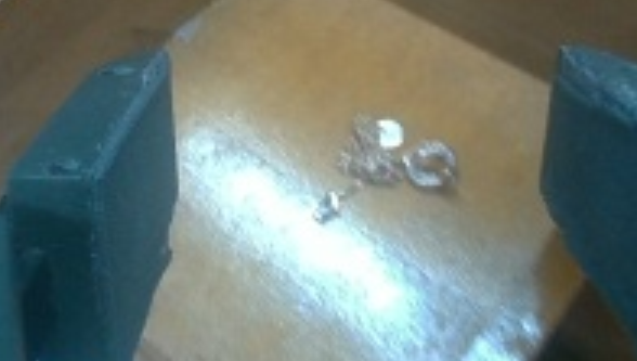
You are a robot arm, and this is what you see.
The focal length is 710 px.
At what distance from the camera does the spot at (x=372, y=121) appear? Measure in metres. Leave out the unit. 0.180
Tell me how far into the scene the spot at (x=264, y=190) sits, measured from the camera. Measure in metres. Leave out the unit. 0.175
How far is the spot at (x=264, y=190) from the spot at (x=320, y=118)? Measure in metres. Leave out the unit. 0.024
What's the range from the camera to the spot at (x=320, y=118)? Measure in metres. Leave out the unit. 0.183
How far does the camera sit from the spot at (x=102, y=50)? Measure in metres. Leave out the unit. 0.181
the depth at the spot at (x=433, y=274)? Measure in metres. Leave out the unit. 0.161
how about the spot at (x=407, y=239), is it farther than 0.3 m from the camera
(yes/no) No.
